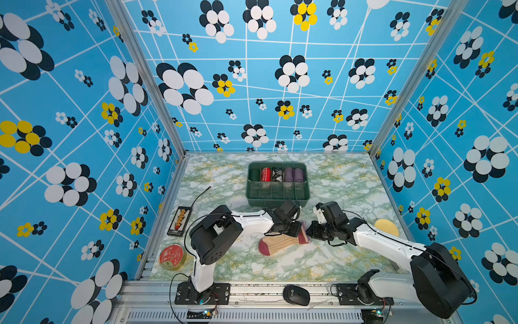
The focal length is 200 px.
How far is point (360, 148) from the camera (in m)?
1.24
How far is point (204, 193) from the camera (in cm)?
103.9
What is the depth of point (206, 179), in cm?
110.0
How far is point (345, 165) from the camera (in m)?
1.16
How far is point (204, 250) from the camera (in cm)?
48.3
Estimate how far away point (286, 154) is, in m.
1.22
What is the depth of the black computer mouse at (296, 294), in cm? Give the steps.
Physical span ≈ 10.0 cm
Opposite edges: (283, 294), (309, 294)
Span in the image = 309 - 283 = 26 px
Depth = focal length * physical span / span in the image = 200 * 10.0 / 26 = 76.9 cm
